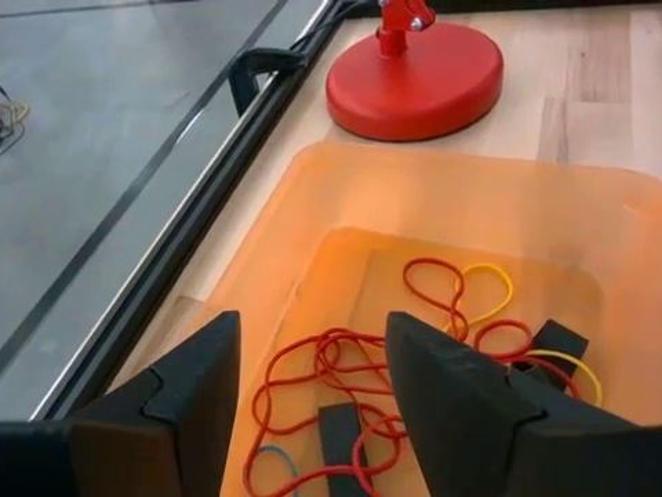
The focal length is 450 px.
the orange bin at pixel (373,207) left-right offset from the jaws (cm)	6 right
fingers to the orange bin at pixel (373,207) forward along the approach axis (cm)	20
